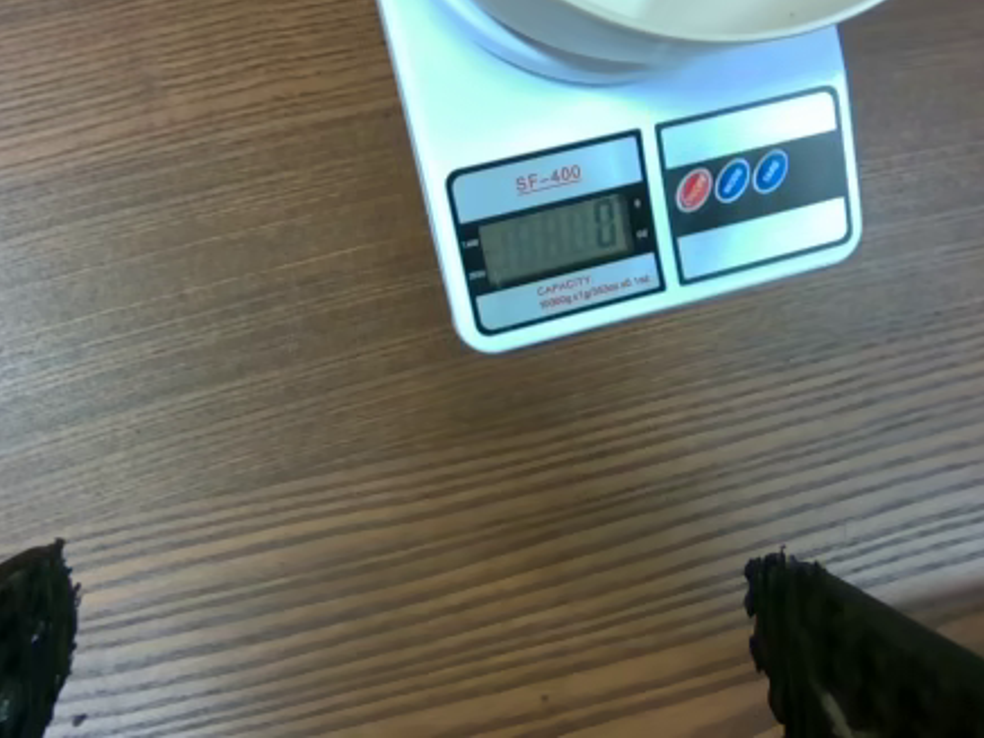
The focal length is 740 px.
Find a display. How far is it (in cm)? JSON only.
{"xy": [551, 240], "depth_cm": 24.3}
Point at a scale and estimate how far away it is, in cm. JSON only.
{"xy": [637, 192], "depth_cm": 24.5}
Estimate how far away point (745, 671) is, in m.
0.28
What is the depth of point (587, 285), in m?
0.25
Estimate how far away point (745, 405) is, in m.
0.28
